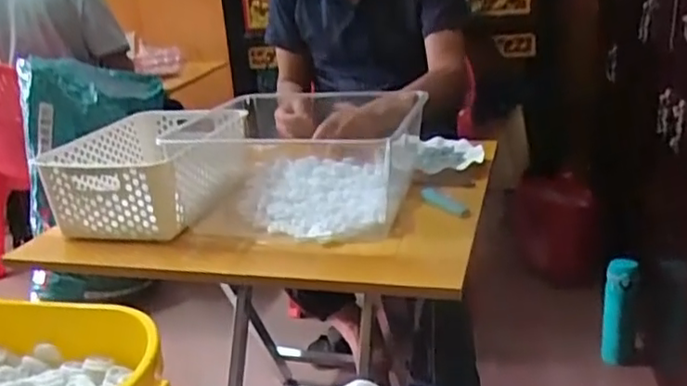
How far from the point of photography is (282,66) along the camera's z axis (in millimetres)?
1696

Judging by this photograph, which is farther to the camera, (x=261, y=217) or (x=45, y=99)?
(x=45, y=99)

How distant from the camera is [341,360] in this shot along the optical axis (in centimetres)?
135.3

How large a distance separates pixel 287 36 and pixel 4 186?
39.89 inches

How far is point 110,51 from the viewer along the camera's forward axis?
189.0 cm

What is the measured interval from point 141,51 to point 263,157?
5.361 feet

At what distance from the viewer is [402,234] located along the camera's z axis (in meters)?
0.868

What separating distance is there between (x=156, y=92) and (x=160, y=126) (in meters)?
0.493

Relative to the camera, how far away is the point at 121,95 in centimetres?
154.7

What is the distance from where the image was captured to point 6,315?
0.498 m

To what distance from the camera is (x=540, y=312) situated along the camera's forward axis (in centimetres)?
194.9

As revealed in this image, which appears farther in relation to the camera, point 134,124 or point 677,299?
point 677,299

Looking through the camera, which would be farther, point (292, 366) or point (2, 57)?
point (2, 57)

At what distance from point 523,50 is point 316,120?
0.866m

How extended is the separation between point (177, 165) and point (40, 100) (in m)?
0.905

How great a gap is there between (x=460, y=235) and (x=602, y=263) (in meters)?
1.290

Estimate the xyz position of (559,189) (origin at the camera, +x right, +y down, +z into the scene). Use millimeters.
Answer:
(628, -9, 1910)

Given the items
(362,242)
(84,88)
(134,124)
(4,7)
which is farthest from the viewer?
(4,7)

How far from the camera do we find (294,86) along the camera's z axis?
183.6 cm

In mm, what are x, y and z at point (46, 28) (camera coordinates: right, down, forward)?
(-819, -455, 1811)

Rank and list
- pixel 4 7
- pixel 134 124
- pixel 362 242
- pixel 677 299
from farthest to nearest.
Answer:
pixel 4 7 → pixel 677 299 → pixel 134 124 → pixel 362 242

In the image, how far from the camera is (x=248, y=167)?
107.8 centimetres

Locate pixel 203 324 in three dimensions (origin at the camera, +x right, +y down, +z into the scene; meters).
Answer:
(-0.348, 0.327, 1.635)
